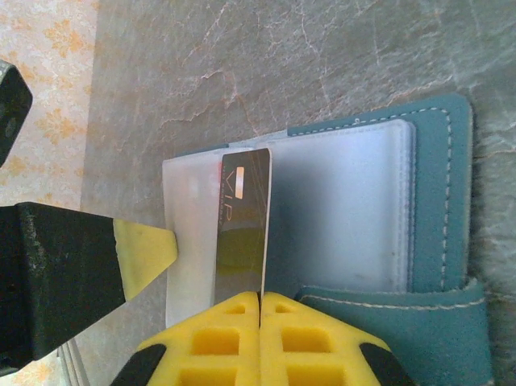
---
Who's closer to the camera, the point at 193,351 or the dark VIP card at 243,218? The point at 193,351
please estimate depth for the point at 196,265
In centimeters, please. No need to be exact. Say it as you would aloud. Fifteen centimetres
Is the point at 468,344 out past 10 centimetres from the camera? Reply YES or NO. NO
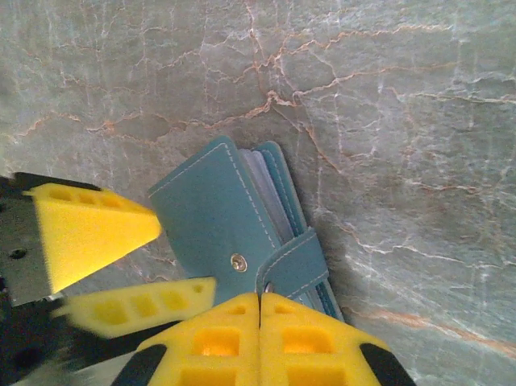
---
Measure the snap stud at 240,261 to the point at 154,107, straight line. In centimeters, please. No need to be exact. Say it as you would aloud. Ten centimetres
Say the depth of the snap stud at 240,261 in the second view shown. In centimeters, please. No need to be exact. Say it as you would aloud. Fourteen centimetres
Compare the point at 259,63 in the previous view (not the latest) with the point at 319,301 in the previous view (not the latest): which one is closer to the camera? The point at 319,301 in the previous view (not the latest)
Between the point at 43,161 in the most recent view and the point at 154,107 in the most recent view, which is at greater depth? The point at 43,161 in the most recent view
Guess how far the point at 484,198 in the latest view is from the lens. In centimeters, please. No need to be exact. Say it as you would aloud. Ten centimetres
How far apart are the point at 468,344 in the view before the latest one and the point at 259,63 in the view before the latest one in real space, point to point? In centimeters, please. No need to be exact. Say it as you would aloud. Twelve centimetres
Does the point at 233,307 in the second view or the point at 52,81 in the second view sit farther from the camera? The point at 52,81 in the second view
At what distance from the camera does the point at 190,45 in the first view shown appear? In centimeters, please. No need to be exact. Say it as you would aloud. Twenty centimetres
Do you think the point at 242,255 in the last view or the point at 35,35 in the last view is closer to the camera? The point at 242,255 in the last view
